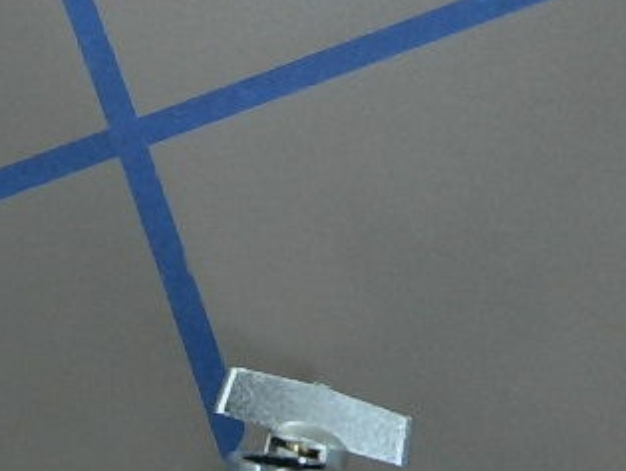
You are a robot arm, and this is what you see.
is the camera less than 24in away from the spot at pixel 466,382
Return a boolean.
true
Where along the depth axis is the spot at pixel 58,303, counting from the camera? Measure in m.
0.291
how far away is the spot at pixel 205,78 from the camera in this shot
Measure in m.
0.300
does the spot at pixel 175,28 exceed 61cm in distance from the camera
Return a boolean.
false
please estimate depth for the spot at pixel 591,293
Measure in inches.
11.8
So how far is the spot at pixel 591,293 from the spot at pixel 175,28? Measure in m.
0.156
